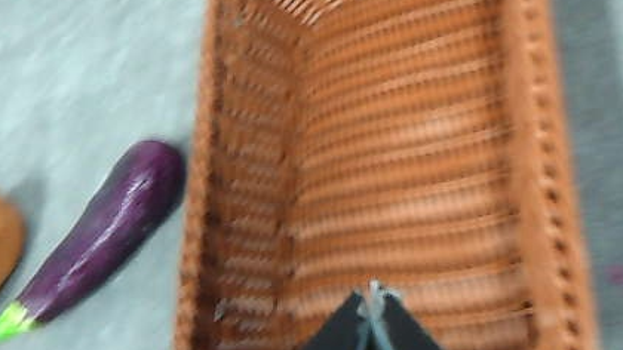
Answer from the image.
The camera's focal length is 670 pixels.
Width of the eggplant at (98,232) please. Give it in centimetres. Just the number.
3.8
How long is the eggplant at (98,232) in reality? Give it in centimetres. Just the number.
16.6
The basket at (381,120) and the eggplant at (98,232): distance? Give it in centimetres. Just the number.
19.8
